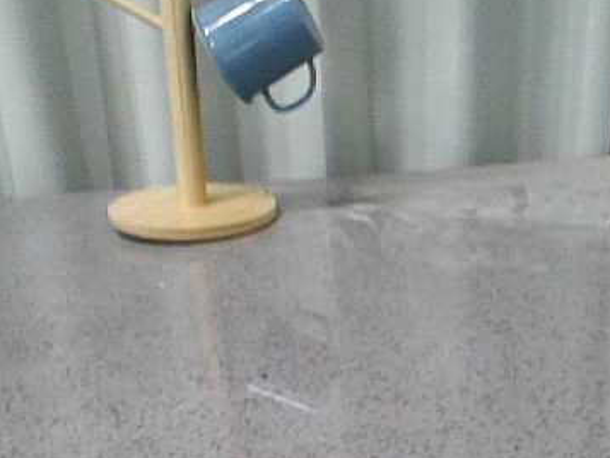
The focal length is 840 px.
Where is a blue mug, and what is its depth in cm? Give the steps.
Location: (258, 36)
Edges: (220, 74), (314, 19)
Apparent size = sqrt((314 - 220)^2 + (74 - 19)^2) = 109 px
True size ≈ 7.4 cm
Distance = focal length * true size / apparent size = 840 * 7.4 / 109 = 57.0 cm
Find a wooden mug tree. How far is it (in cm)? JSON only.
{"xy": [192, 207], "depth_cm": 63.3}
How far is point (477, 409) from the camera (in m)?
0.348
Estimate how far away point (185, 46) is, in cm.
59.2
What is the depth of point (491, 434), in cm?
32.9
